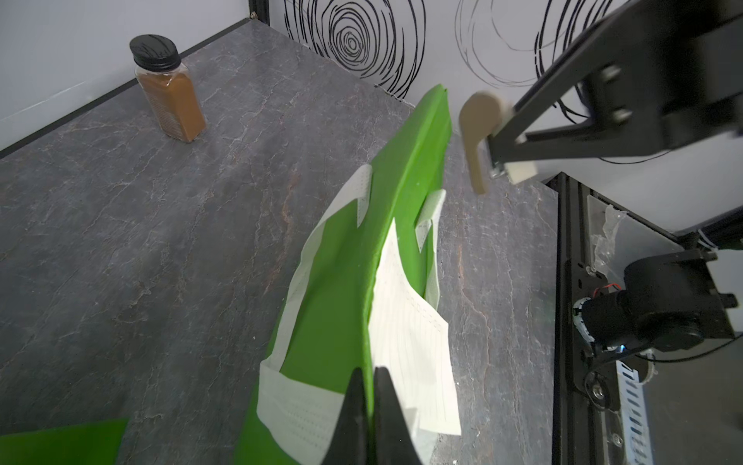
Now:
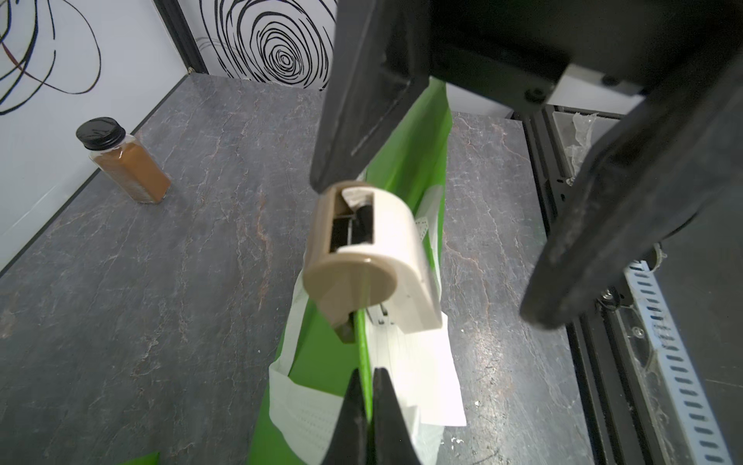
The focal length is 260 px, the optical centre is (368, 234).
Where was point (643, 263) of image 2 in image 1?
[635, 372]
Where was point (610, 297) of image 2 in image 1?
[600, 397]
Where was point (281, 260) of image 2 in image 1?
[299, 249]
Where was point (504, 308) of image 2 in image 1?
[501, 374]
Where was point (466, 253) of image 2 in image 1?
[478, 305]
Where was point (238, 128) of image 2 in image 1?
[288, 95]
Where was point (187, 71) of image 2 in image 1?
[249, 15]
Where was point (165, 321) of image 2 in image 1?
[164, 273]
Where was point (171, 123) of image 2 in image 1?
[221, 63]
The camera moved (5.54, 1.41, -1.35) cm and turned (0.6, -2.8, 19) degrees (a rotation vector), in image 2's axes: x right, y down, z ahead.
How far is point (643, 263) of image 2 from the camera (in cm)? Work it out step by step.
Match in image 1: (635, 372)
Lens distortion: small, but non-square pixels can throw off triangulation
Depth by eye ≈ 36.7 cm
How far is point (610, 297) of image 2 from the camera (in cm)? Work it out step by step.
Match in image 1: (600, 397)
Lens distortion: small, but non-square pixels can throw off triangulation
Depth by eye ≈ 32.9 cm
